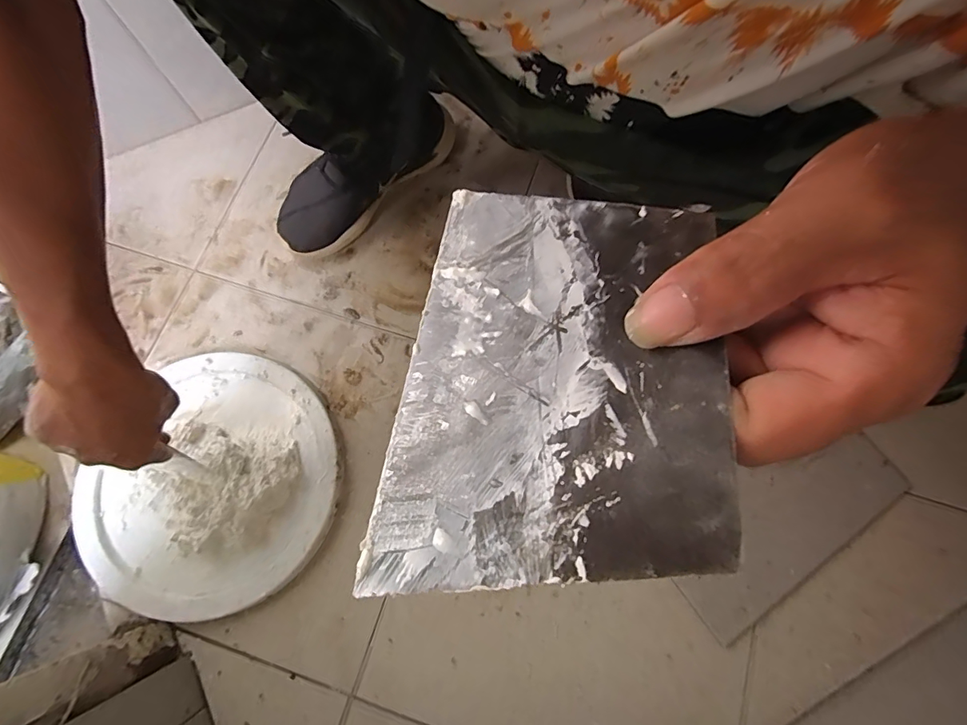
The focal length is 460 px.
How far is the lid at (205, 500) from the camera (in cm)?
52.8
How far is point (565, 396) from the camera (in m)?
0.141
